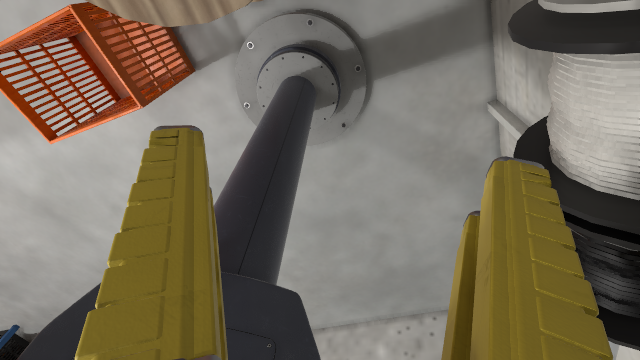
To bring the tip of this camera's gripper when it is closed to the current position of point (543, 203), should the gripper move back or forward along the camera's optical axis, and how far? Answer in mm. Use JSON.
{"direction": "back", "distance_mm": 43}

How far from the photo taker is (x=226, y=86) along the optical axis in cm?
134.4

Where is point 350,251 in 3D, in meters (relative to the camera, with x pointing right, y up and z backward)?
(0.182, -0.427, -1.864)

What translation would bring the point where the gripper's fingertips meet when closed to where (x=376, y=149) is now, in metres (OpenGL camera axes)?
(0.256, 0.144, -1.322)

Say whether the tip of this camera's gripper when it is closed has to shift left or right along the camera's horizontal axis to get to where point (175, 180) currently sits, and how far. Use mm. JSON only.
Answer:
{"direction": "left", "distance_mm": 56}

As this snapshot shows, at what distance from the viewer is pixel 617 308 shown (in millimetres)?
368

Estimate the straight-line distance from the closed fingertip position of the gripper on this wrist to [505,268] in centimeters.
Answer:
7.9

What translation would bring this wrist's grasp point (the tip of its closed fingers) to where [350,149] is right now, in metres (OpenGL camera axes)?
(0.134, 0.145, -1.331)

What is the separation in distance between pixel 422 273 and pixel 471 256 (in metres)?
1.974

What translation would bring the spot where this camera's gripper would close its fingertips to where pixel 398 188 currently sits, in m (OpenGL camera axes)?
(0.389, -0.043, -1.439)

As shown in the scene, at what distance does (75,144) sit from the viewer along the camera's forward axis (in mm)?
1562

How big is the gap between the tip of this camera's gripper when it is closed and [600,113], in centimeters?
26.4

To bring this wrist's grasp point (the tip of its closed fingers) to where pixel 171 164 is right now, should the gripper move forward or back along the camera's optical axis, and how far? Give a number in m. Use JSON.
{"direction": "back", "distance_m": 0.041}

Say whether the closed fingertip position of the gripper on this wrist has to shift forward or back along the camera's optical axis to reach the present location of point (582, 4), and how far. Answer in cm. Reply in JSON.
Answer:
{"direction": "forward", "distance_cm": 8.6}

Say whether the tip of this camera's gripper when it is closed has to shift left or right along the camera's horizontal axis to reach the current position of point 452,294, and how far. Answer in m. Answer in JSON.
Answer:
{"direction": "right", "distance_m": 0.041}

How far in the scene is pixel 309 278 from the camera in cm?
202.9

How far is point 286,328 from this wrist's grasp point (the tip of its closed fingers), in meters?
0.266

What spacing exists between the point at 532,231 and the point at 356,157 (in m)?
1.418

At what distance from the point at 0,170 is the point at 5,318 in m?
1.713

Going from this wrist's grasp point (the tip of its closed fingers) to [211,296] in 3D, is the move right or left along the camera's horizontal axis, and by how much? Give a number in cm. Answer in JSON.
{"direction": "left", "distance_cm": 3.4}
